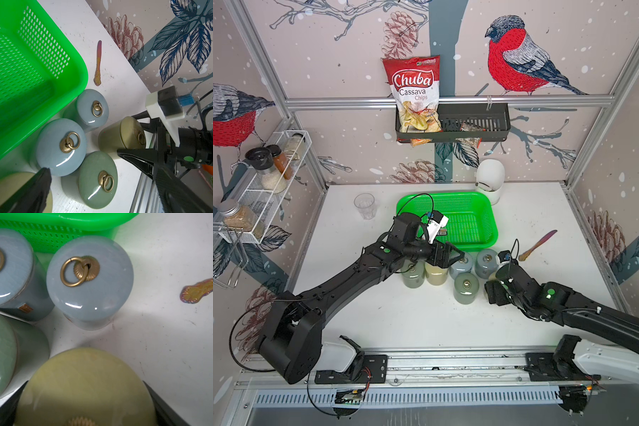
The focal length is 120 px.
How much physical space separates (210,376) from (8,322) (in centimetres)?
25.5

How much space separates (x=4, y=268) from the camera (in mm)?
90

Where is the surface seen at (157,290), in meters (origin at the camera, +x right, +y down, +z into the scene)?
(0.078, -0.043, 0.207)

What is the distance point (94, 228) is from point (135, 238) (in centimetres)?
12.8

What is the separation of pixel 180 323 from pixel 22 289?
21.2cm

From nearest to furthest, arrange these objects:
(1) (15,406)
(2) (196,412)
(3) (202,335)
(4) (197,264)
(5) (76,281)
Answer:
(1) (15,406) → (5) (76,281) → (2) (196,412) → (3) (202,335) → (4) (197,264)

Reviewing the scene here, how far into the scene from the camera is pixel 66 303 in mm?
96

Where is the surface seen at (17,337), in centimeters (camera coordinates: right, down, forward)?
(-7.9, 1.5, 9.4)

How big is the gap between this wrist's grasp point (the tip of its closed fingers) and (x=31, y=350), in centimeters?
6.7

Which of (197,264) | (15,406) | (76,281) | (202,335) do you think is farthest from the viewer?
(197,264)

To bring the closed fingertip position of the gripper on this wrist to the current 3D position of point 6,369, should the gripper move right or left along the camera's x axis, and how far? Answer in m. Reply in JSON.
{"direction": "left", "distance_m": 0.059}

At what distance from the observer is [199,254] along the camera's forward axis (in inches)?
9.02

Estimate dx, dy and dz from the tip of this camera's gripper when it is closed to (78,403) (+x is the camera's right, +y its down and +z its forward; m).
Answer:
(0.004, -0.012, -0.037)

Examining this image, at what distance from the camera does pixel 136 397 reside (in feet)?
0.216

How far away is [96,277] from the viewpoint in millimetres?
100

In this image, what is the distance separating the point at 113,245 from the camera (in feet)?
0.356

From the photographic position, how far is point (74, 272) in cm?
9.6

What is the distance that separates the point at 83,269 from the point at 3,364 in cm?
9.4

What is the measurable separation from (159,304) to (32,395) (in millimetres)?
196

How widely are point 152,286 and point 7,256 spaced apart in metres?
0.196

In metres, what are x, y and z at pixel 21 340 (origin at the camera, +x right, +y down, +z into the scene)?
(-0.079, 0.019, 0.098)

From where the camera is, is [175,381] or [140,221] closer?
[175,381]

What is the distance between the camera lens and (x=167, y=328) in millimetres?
197

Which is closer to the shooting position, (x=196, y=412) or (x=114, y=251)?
(x=114, y=251)

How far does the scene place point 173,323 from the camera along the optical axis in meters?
0.200

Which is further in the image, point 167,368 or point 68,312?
point 167,368

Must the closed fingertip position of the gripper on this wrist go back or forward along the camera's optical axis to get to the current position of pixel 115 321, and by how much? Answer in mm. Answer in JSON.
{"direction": "forward", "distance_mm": 95}
